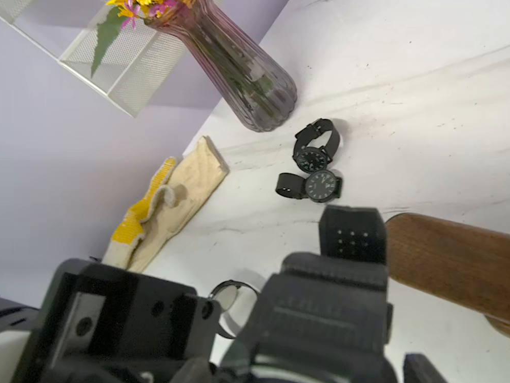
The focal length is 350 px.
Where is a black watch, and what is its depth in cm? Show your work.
Pixel: (321, 188)
Edges: (277, 179), (341, 188)
Size in the image = √((341 - 277)² + (188 - 179)²) = 65 px
Actual size ≈ 8.1 cm
Depth = focal length · actual size / size in the image = 350 · 8.1 / 65 = 43.6 cm
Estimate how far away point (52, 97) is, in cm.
53.2
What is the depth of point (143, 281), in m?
0.140
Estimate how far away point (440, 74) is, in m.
0.418
